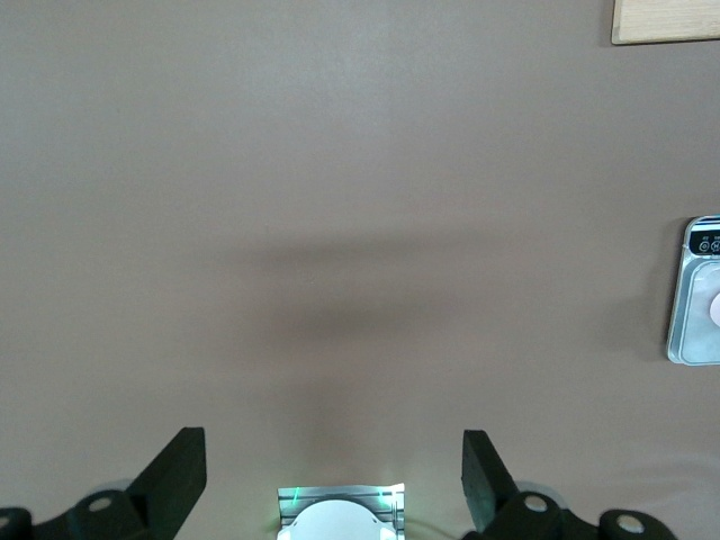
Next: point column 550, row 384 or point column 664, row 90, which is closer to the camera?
point column 664, row 90
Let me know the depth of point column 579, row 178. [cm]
53
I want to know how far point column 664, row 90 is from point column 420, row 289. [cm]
37
